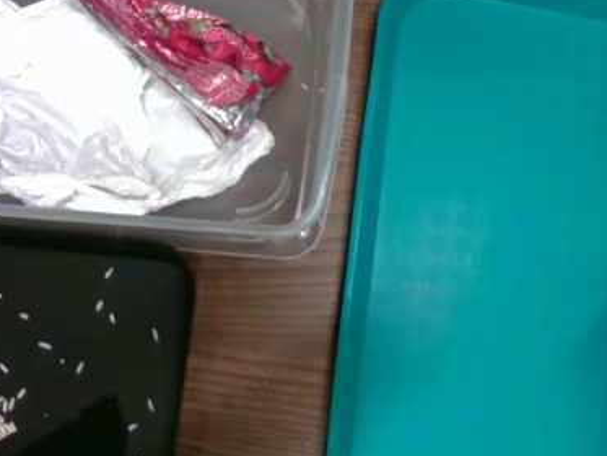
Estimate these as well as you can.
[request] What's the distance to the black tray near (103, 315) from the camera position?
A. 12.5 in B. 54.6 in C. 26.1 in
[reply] A. 12.5 in
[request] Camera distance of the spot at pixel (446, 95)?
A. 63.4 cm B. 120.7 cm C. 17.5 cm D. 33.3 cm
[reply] D. 33.3 cm
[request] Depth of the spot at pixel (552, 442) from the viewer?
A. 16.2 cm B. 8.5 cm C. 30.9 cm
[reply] C. 30.9 cm
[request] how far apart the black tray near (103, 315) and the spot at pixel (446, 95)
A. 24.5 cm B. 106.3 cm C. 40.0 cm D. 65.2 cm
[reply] A. 24.5 cm
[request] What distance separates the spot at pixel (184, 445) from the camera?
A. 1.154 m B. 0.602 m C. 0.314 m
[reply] C. 0.314 m
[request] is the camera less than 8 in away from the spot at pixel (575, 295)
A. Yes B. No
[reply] B. No
